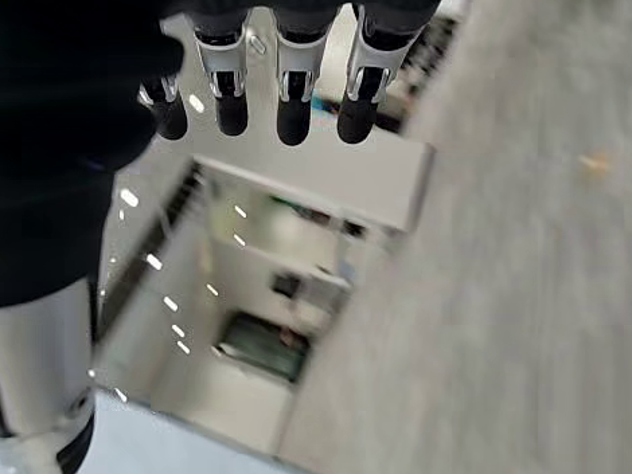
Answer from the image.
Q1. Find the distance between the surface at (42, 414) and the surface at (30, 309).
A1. About 0.9 inches

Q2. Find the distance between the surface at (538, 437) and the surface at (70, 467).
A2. About 53.9 inches

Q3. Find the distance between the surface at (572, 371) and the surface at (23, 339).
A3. About 53.2 inches

